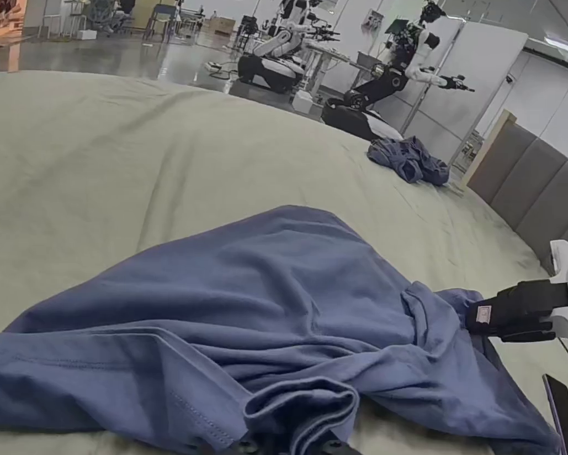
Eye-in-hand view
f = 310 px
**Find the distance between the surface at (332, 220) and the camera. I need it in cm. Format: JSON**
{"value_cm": 34.7}

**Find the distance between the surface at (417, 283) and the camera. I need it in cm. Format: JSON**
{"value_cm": 30.4}

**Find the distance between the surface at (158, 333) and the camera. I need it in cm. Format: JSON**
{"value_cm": 15.6}

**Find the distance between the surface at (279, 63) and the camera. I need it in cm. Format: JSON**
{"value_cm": 374.0}

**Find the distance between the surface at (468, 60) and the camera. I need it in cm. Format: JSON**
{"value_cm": 254.7}

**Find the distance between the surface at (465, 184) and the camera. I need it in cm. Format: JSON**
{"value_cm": 118.9}

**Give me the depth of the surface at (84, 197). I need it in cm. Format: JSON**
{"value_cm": 28.4}

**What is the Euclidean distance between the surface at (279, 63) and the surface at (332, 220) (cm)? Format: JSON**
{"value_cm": 399.4}

